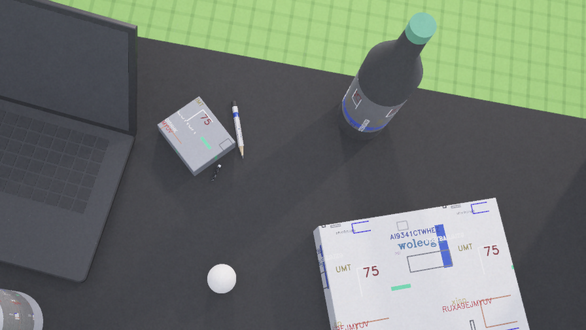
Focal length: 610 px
In this picture, how far from the camera is the ball at (222, 278)? Round it.
0.82 m
Report the depth value at the box at (196, 135). Round it.
0.87 m
Which is the more distant of the pencil at (237, 126) and the bottle at (385, 80)?
The pencil
Which of the two, point (120, 284) or point (532, 114), is further from the camera?
Point (532, 114)
Camera-wise, point (485, 187) or point (174, 42), which is closer?
Point (485, 187)
